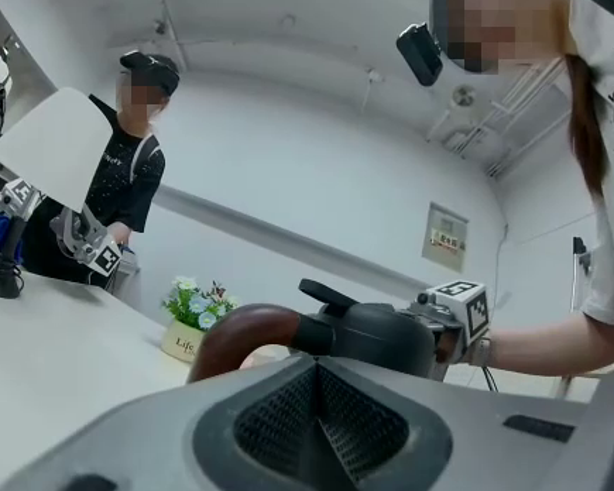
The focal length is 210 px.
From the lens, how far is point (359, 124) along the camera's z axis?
204.6 cm

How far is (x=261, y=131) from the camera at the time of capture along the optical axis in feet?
6.330

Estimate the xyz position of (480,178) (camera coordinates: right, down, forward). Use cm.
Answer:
(203.0, -81.0, 203.1)

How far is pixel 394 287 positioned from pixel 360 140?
1.455 meters

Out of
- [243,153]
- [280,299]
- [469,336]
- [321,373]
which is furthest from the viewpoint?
[243,153]

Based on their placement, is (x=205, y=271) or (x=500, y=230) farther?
(x=500, y=230)

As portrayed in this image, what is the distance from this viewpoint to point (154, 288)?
5.180 feet

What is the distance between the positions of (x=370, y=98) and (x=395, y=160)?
0.773 metres

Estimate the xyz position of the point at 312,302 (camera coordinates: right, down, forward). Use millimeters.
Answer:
(44, 452, 1641)

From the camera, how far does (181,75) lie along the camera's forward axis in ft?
7.101

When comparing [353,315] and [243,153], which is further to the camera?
[243,153]

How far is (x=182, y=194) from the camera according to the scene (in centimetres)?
173.5

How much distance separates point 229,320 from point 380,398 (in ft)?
0.253

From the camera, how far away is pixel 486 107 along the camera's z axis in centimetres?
151.9

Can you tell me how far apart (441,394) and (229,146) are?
2.208 metres

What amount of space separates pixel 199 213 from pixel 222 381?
1.972m

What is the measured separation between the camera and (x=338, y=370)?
0.295 feet

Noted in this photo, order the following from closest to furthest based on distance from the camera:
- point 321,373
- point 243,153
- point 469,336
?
point 321,373, point 469,336, point 243,153

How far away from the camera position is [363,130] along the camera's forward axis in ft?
6.649

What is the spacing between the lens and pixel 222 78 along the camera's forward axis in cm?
215.4

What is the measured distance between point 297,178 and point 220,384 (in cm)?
185.3

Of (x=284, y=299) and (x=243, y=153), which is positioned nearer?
(x=284, y=299)

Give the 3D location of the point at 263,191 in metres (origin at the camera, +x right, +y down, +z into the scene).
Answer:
(-0.369, -0.460, 1.756)
